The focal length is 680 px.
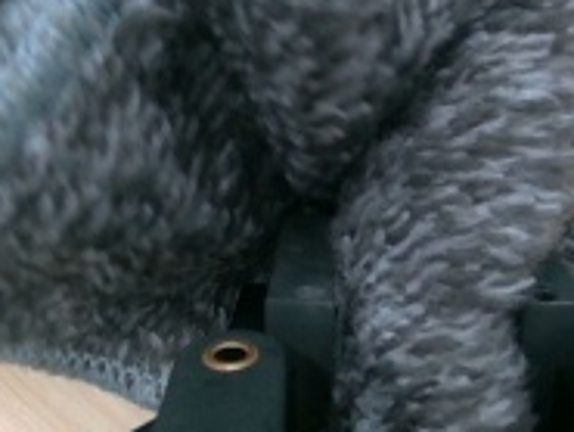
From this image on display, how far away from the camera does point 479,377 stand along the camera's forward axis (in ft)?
0.242

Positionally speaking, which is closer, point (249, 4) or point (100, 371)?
point (249, 4)

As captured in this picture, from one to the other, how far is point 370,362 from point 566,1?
47 millimetres

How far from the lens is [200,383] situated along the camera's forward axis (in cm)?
6.9

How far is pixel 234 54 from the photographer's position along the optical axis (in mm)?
83

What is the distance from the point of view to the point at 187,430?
2.44 inches

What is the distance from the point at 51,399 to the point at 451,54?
146 mm

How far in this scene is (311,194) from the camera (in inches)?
3.72

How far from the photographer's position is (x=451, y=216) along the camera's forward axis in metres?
0.077

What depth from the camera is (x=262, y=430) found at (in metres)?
0.062

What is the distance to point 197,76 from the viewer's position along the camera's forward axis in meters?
0.086

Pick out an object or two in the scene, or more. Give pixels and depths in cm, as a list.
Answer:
- grey fuzzy sock [352,97]: 8.1 cm

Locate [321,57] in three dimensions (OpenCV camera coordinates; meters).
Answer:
(0.004, -0.018, 0.078)

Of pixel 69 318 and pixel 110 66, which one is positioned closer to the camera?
pixel 110 66

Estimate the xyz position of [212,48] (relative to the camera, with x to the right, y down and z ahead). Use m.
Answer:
(-0.009, -0.021, 0.085)
